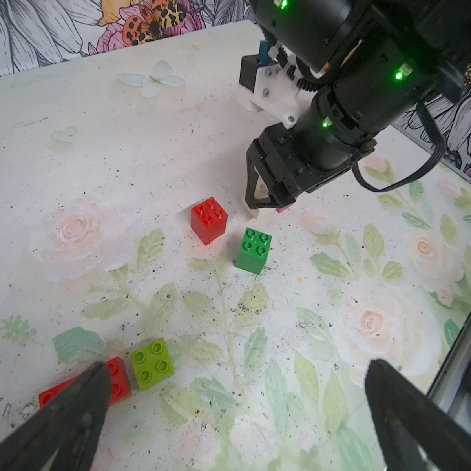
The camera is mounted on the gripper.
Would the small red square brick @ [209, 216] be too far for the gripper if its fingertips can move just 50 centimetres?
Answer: no
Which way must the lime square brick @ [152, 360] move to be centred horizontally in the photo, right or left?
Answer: right
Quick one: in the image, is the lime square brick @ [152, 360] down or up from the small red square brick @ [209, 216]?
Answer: down
